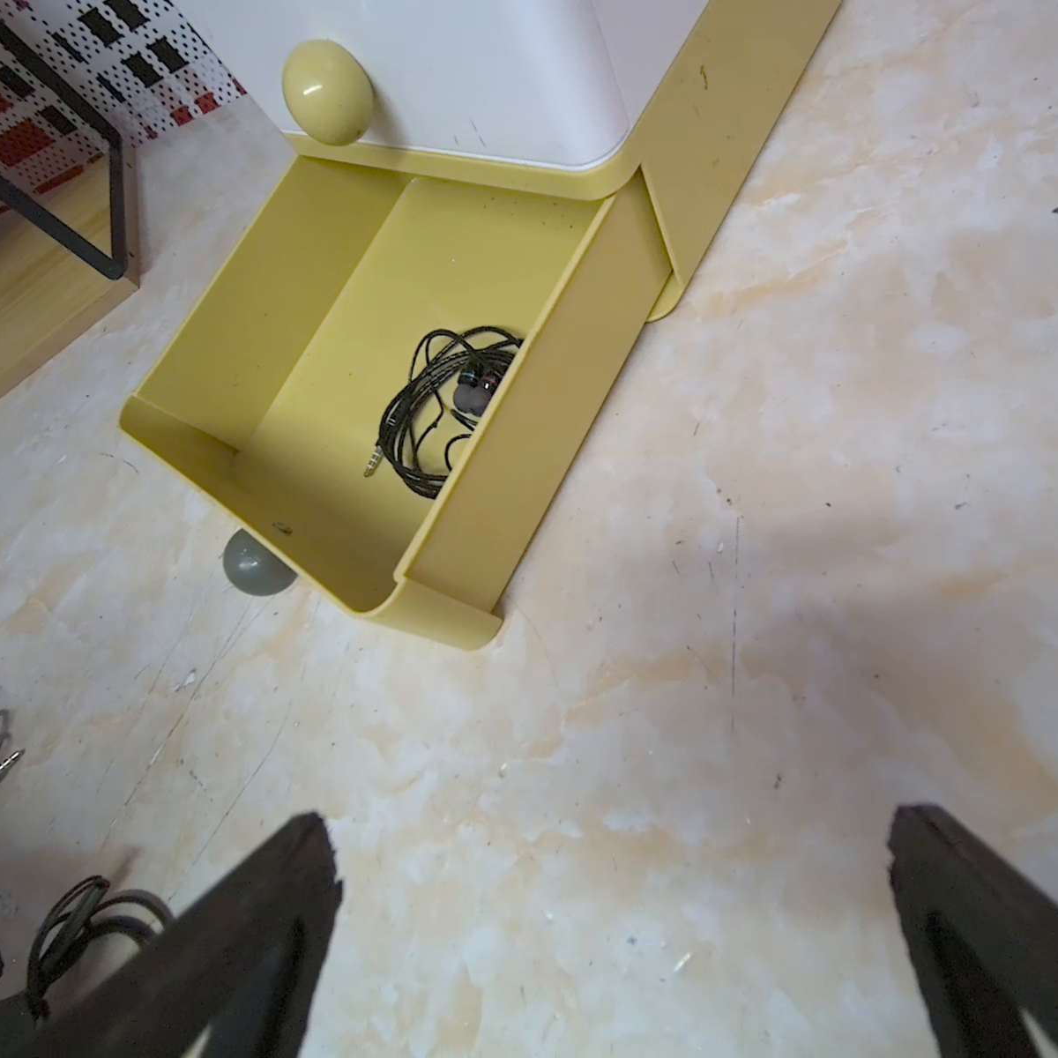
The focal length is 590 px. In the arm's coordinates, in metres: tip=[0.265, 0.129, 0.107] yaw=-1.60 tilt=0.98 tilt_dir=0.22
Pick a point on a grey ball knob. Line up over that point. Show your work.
Grey ball knob: pixel (259, 575)
Going straight down, the gripper lands at: (726, 852)
Offset right in the image ≈ -0.176 m
Offset up in the image ≈ 0.092 m
Image right, in the arm's axes = (cos(yaw), sin(yaw)) = (cos(-1.60), sin(-1.60)) = (-0.029, -1.000)
Image up, in the arm's axes = (-sin(yaw), cos(yaw)) = (1.000, -0.029)
Move = offset right × image right + offset up × image up = -0.176 × (-0.029, -1.000) + 0.092 × (1.000, -0.029) = (0.097, 0.173) m
Goal = tip + move = (0.265, 0.129) + (0.097, 0.173) = (0.362, 0.302) m
Length of the move = √(0.097² + 0.173²) = 0.198 m
Lined up already (within 0.02 m)? 0.198 ≥ 0.02, so no
